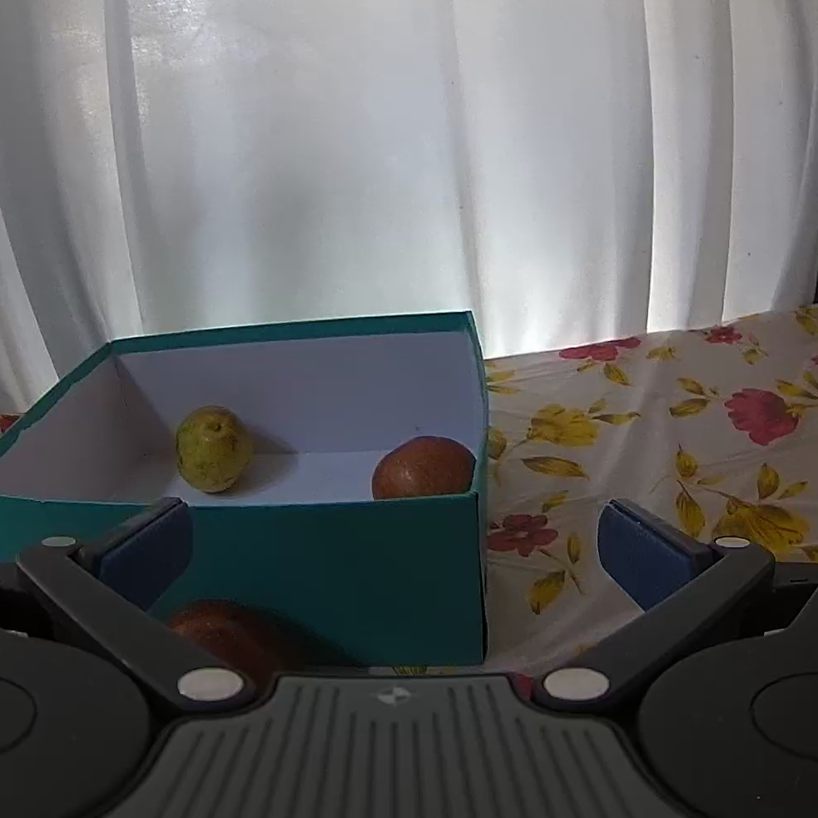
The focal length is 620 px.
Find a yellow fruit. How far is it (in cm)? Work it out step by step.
Position in the image: (215, 447)
Opposite edges: (179, 426), (242, 471)
Apparent size = sqrt((242 - 179)**2 + (471 - 426)**2) = 77 px
Real size ~ 5.7 cm
Depth = focal length * real size / apparent size = 620 * 5.7 / 77 = 45.9 cm
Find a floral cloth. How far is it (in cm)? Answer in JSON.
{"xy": [784, 432], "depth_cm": 41.8}
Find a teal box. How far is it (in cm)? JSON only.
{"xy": [386, 582], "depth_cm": 26.1}
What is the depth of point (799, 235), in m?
0.57
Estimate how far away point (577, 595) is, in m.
0.32
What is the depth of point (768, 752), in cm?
4.0
